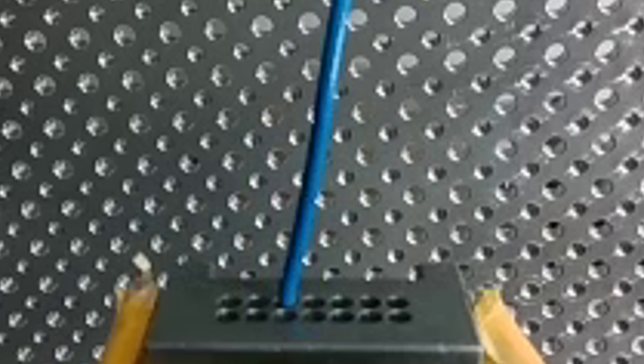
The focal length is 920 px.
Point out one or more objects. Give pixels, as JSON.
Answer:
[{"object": "blue cable", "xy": [337, 60]}, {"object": "connector", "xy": [312, 337]}]

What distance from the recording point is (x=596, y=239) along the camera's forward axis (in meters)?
0.415

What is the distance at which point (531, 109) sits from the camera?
15.50 inches

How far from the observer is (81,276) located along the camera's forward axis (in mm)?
446

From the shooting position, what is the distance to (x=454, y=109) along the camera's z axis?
39.7 cm

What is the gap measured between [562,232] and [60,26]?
0.238 m

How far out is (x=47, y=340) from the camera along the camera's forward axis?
46.3cm

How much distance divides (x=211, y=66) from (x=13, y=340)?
18.2cm

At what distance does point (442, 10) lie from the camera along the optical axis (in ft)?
1.248

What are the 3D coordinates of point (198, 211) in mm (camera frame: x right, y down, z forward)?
(-57, 14, 427)

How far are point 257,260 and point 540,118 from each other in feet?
0.471

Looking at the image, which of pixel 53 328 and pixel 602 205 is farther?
pixel 53 328

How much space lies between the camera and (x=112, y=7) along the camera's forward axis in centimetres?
39.2

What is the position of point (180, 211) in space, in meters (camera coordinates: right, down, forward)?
(-0.066, 0.014, 0.428)

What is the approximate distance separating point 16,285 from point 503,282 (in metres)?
0.234

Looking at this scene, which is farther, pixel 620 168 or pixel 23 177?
pixel 23 177

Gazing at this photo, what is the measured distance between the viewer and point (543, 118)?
0.395 metres

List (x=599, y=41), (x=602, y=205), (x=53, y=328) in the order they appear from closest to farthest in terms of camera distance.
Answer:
(x=599, y=41)
(x=602, y=205)
(x=53, y=328)
